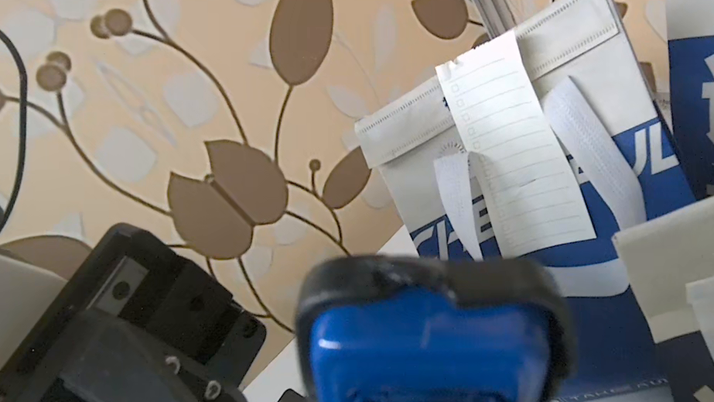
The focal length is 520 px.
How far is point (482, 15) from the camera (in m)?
0.808
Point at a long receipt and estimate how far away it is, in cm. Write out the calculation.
Location: (532, 192)
Endpoints: (478, 47), (549, 245)
Apparent size = sqrt((549 - 478)^2 + (245 - 47)^2) = 210 px
True size ≈ 13.4 cm
Distance = focal length * true size / apparent size = 520 * 13.4 / 210 = 33.2 cm
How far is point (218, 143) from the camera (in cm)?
69.3
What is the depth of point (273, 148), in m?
0.729
